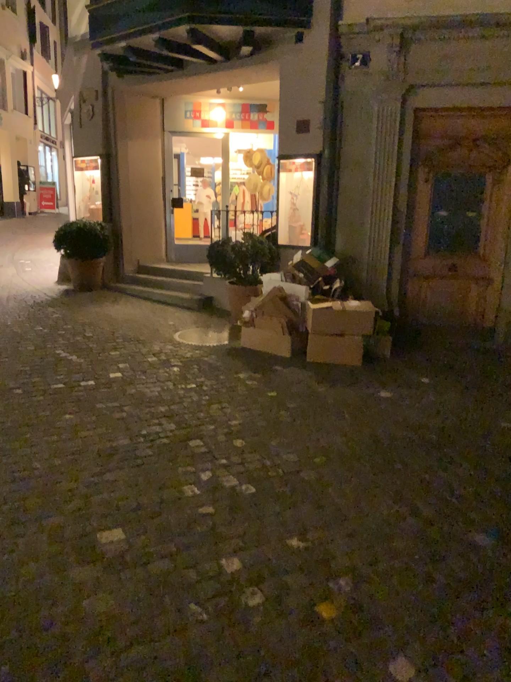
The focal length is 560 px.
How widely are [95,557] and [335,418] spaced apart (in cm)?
208

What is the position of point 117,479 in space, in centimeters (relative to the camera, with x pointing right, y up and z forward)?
(-71, -75, 290)

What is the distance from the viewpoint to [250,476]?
3014 mm

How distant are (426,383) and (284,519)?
2484mm

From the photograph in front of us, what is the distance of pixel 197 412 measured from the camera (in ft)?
12.7

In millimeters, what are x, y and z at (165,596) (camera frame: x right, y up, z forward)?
(-325, -957, 2049)

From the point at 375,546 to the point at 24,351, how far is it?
12.0 feet

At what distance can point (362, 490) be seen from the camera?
295 cm

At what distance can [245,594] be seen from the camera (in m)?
2.08

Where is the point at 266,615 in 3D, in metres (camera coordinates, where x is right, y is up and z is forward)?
(0.04, -0.99, 1.97)

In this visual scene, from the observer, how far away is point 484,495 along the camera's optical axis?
2.98 m

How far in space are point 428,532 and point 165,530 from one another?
1.20 meters

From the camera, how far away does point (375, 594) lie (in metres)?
2.12

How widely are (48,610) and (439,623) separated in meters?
1.36

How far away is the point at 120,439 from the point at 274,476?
99 cm

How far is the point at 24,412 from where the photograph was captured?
3.69 meters

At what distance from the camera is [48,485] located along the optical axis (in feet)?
9.25

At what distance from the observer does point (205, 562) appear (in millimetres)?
2262
